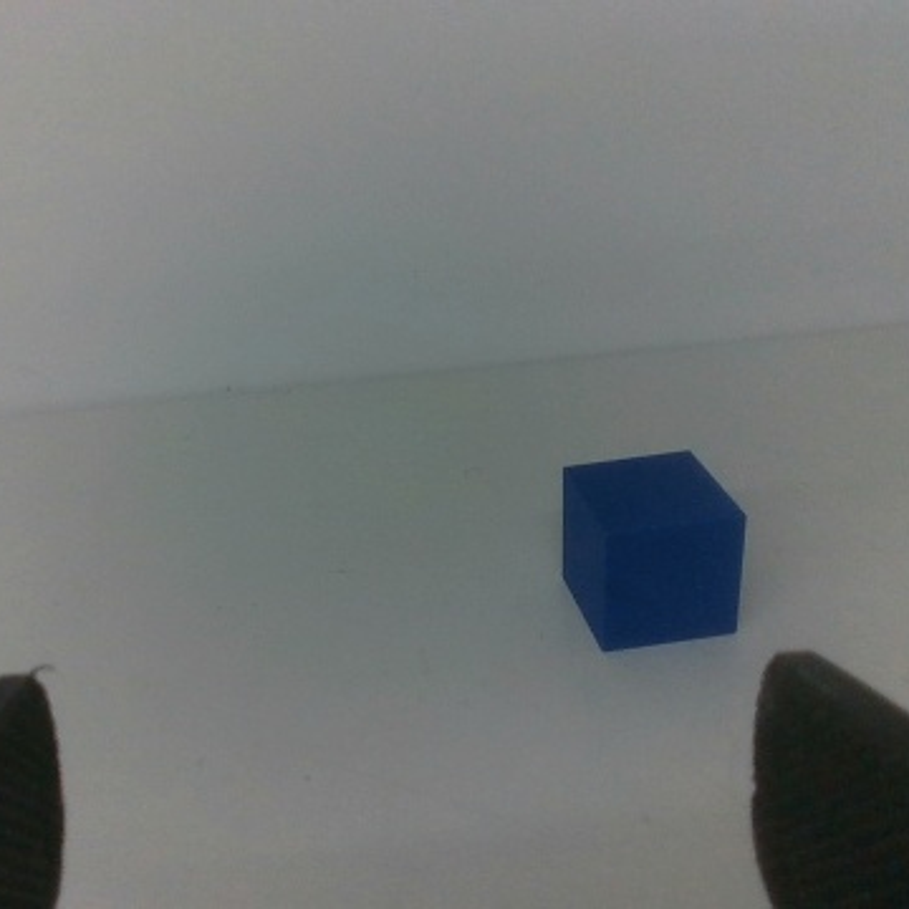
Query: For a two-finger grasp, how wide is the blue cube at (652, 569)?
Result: Roughly 68 mm.
